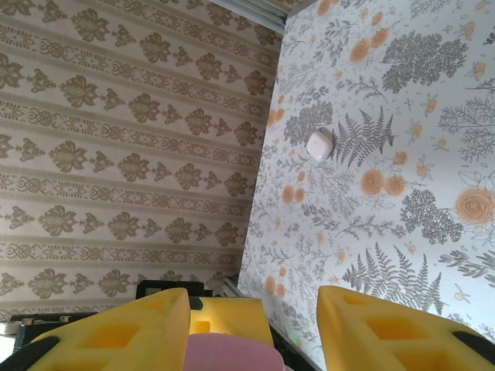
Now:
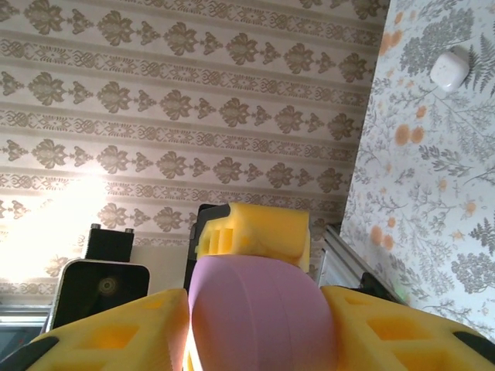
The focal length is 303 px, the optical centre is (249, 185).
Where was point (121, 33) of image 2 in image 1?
[7, 77]
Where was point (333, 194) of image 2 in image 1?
[230, 247]
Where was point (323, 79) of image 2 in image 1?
[220, 142]
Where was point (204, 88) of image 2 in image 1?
[102, 141]
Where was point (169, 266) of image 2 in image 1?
hidden
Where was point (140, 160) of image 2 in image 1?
[17, 215]
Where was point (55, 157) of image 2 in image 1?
out of view
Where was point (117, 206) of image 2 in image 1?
out of view
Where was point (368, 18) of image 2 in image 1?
[257, 94]
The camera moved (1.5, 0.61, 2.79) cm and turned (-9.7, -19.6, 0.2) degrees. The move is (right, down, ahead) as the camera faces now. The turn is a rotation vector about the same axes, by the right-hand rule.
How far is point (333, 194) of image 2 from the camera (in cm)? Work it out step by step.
Same point in image 1: (230, 247)
Lens distortion: small
Without the rotation = (230, 247) rotated by (9.7, 19.6, -0.2) degrees = (336, 196)
Disparity in x = 336 - 333 = 3 px, too small to triangulate
Depth by eye: about 81.2 cm
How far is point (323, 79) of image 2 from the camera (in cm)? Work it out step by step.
Same point in image 1: (220, 142)
Lens distortion: small
Without the rotation = (220, 142) rotated by (9.7, 19.6, -0.2) degrees = (326, 85)
Disparity in y = 85 - 79 = 6 px, too small to triangulate
Depth by eye: about 72.4 cm
